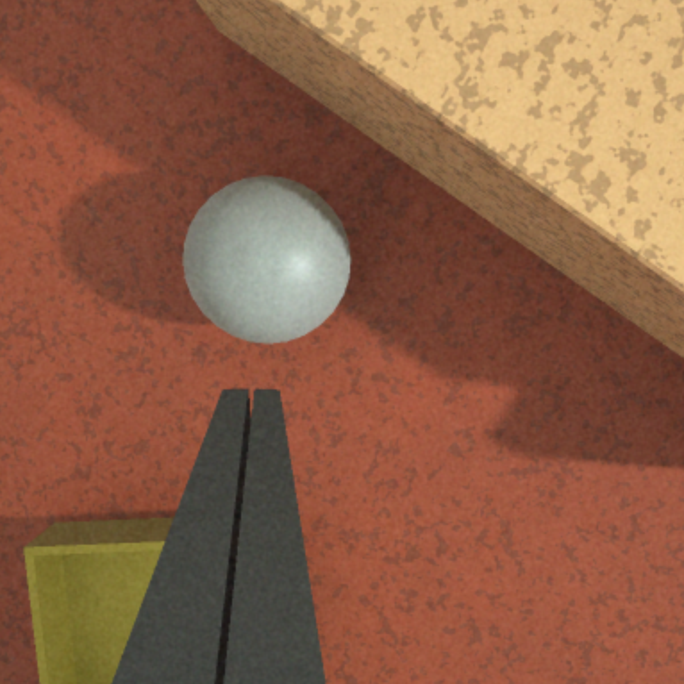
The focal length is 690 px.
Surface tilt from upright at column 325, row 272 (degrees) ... 38 deg
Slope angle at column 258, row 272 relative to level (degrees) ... 8 deg
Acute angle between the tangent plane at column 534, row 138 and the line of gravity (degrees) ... 90 deg
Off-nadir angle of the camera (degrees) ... 8 deg
